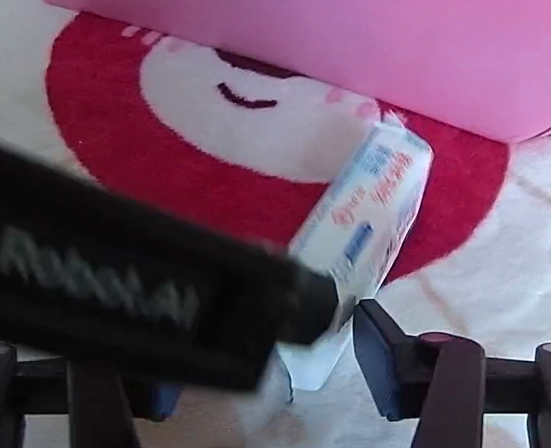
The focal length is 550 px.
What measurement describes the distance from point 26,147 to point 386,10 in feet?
0.515

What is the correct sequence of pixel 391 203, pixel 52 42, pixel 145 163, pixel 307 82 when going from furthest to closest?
pixel 52 42, pixel 307 82, pixel 145 163, pixel 391 203

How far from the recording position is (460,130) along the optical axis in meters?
0.216

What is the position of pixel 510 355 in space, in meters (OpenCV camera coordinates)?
(0.075, 0.043, 0.164)

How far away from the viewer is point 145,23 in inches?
10.02

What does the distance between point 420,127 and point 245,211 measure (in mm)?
79

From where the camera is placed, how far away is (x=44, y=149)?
0.219 m

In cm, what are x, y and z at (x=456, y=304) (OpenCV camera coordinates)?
(6.0, 2.7, 17.7)

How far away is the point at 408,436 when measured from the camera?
0.155 metres

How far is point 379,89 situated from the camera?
0.721 ft

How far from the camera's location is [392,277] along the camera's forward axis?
0.184 m

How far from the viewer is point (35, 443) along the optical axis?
5.71 inches

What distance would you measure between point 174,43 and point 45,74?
65mm

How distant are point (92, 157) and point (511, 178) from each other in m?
0.167

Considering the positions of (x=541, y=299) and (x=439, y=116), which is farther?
(x=439, y=116)

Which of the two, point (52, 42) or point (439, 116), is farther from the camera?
point (52, 42)

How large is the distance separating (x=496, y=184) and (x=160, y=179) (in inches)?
5.06

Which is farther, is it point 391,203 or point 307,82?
point 307,82

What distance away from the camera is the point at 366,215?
14.6 cm

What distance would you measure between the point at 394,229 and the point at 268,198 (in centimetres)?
6.5

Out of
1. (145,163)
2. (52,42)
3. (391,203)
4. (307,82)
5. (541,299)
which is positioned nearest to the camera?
(391,203)

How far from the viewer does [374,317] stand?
12.5 cm

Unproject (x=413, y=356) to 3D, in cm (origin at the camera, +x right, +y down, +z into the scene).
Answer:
(2.6, 2.6, 10.3)
